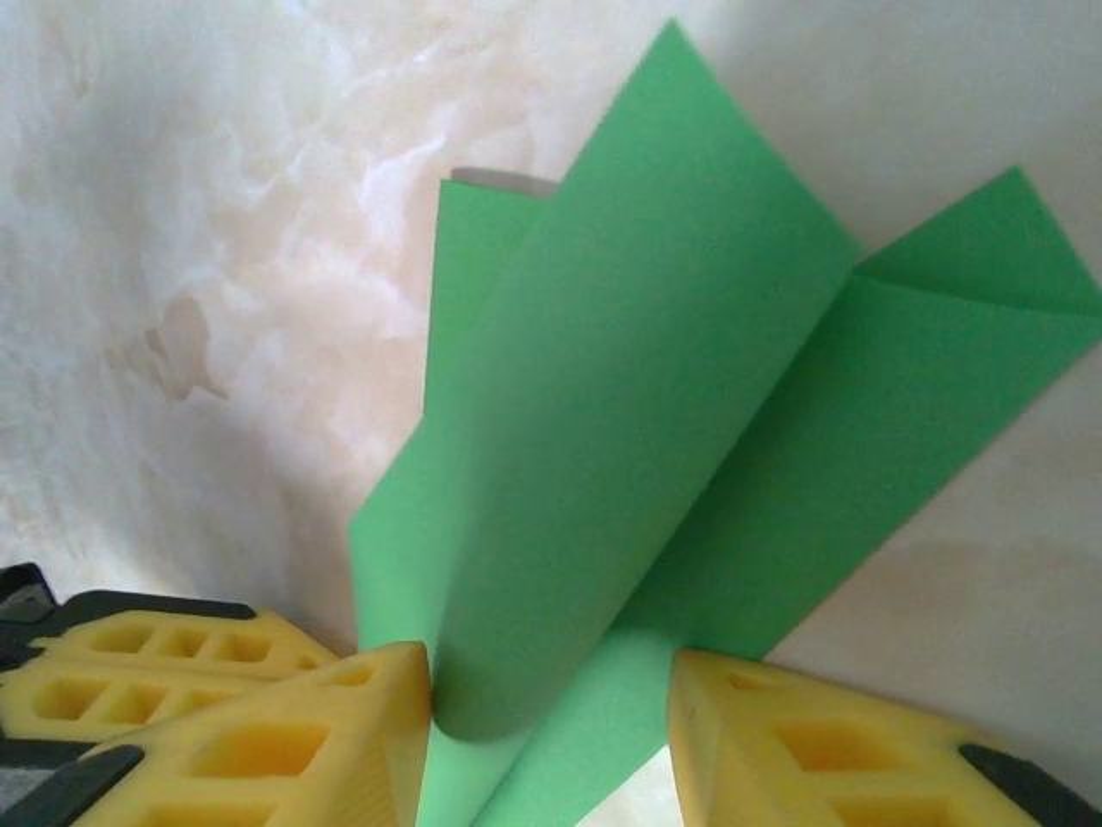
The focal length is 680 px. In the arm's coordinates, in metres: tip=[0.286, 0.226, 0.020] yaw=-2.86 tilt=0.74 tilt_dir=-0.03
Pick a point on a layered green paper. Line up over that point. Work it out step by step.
Layered green paper: at (686, 412)
Spot straight below the gripper: (555, 677)
Error right in the picture ≈ 0.018 m
Error up in the picture ≈ 0.040 m
Picture right, in the arm's axes = (cos(yaw), sin(yaw)) = (cos(-2.86), sin(-2.86)) = (-0.961, -0.278)
Picture up, in the arm's axes = (-sin(yaw), cos(yaw)) = (0.278, -0.961)
Move = error right × picture right + error up × picture up = 0.018 × (-0.961, -0.278) + 0.040 × (0.278, -0.961) = (-0.006, -0.043) m
Target = tip + move = (0.286, 0.226) + (-0.006, -0.043) = (0.280, 0.183) m
Distance to move = √((-0.006)² + (-0.043)²) = 0.043 m
Lined up to begin with (within 0.02 m)? 0.043 ≥ 0.02, so no
